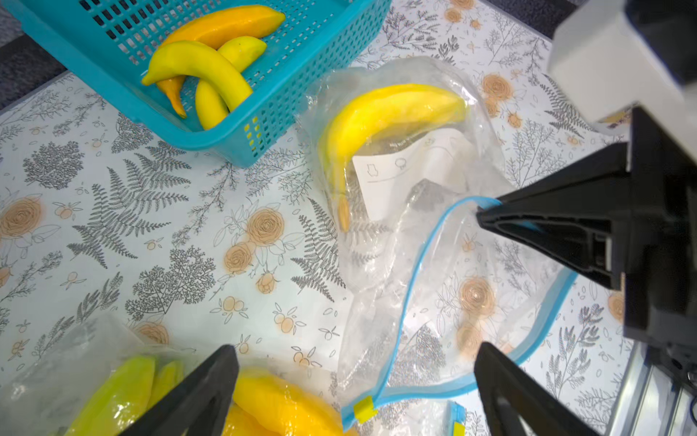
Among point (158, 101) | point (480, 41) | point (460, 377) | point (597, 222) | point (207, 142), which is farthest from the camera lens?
point (480, 41)

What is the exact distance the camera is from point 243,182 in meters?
0.283

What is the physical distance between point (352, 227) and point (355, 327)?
0.311 feet

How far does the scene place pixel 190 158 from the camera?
0.289 m

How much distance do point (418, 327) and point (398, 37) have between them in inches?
14.90

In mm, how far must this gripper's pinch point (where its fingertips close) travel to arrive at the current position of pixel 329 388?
165

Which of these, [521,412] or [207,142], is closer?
[521,412]

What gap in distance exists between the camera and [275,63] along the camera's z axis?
337 mm

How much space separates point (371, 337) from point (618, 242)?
0.191 meters

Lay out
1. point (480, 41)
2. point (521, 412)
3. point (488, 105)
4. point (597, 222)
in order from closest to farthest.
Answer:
1. point (521, 412)
2. point (597, 222)
3. point (488, 105)
4. point (480, 41)

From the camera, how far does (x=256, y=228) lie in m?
0.268

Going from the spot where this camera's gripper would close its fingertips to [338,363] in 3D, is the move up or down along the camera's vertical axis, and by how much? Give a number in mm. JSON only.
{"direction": "down", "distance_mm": 80}

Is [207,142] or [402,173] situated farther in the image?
[402,173]

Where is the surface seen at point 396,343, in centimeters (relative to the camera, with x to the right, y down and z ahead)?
(4.2, 11.2, 23.1)

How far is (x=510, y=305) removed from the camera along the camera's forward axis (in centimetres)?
25.9

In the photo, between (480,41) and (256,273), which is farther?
(480,41)

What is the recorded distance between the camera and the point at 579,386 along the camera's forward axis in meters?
0.239

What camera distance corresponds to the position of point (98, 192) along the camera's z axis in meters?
0.269

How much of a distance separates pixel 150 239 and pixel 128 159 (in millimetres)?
101

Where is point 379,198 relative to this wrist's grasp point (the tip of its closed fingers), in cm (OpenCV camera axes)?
(2.3, -6.4, 11.5)

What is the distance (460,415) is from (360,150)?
24.8cm

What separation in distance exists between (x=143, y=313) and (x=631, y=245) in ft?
1.177

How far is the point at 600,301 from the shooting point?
0.266 metres

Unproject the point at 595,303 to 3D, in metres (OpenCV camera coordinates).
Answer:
(0.264, 0.089, 0.265)

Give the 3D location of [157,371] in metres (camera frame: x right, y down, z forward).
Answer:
(-0.148, 0.110, 0.186)

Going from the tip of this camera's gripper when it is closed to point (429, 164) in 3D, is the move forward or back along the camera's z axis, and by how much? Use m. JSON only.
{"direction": "forward", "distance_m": 0.103}

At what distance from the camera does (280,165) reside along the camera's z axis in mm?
293
